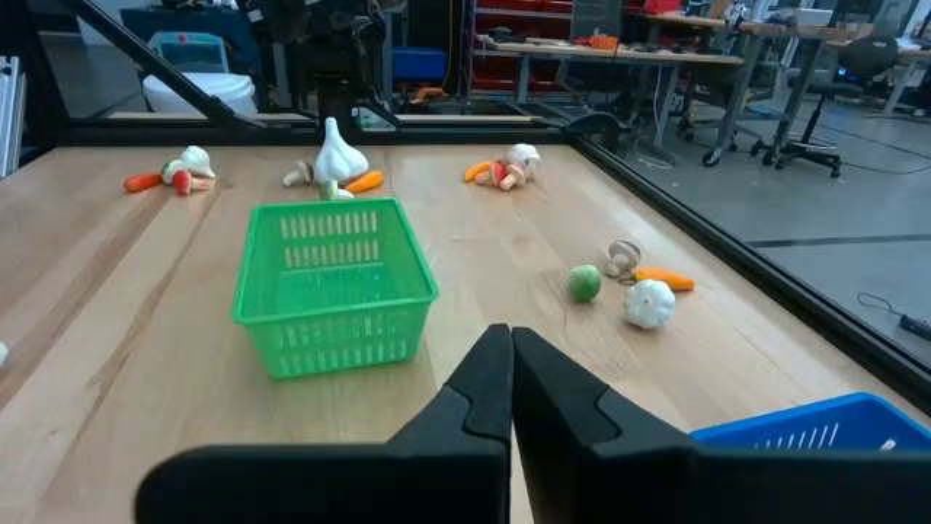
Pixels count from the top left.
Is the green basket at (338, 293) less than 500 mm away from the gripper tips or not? yes
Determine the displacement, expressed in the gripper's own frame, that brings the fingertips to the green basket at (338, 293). 112 mm left, 93 mm down and 238 mm forward
